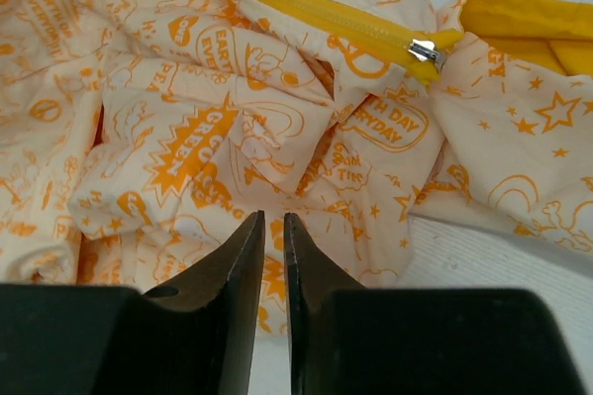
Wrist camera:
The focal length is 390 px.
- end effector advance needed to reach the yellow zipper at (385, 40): 11.6 centimetres.
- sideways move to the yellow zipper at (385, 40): Right: 5.9 centimetres.
